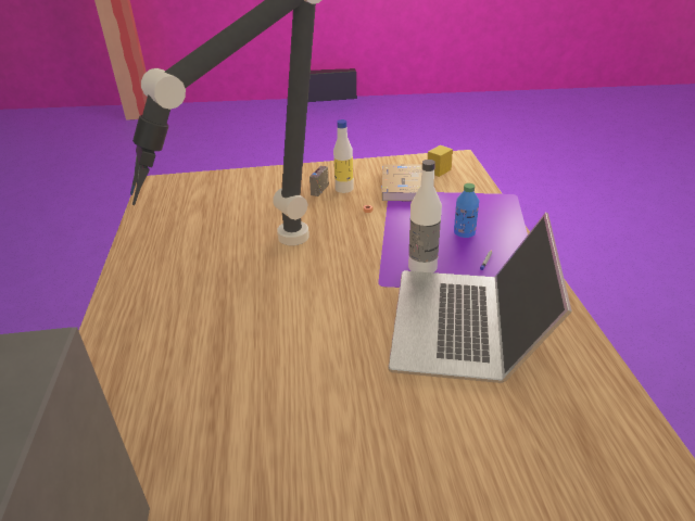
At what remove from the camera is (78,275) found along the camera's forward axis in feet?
8.616

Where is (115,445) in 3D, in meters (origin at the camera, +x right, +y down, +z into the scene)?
(-0.337, 0.269, 0.834)

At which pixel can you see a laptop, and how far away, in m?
(481, 315), 1.329 m

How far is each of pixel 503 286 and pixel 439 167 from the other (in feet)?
2.172

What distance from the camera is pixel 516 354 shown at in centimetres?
115.5

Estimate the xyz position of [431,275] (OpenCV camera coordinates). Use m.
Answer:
(0.215, 0.037, 1.462)

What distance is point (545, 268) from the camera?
1197 mm

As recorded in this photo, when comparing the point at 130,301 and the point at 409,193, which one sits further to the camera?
the point at 409,193

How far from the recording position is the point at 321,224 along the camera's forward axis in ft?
5.599

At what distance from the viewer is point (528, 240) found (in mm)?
1346

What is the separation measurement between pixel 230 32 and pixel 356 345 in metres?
0.736

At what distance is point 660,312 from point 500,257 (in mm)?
1159

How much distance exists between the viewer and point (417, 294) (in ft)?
4.591

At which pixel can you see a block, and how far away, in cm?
(441, 160), 190.1 cm

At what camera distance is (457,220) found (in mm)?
1607

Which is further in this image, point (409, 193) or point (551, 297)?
point (409, 193)

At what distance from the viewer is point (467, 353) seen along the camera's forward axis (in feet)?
4.032

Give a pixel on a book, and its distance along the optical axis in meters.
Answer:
[401,181], 1.845 meters

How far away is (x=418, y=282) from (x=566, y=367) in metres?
0.402

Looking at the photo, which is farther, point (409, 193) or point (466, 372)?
point (409, 193)

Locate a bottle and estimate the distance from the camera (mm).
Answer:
[466, 212], 1575 mm
